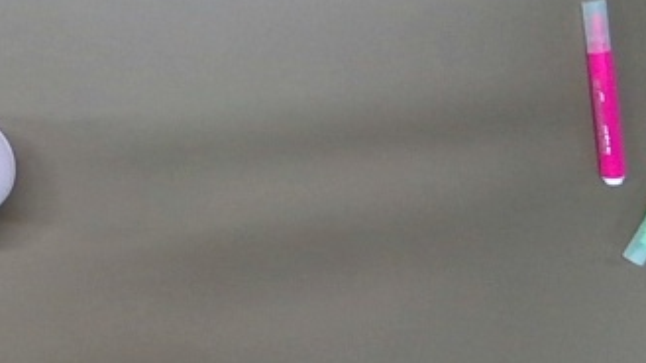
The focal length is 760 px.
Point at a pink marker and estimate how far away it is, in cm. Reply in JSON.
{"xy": [605, 108], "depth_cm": 52.6}
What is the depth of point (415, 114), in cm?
53.8
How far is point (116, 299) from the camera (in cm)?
58.2
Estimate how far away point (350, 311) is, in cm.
57.8
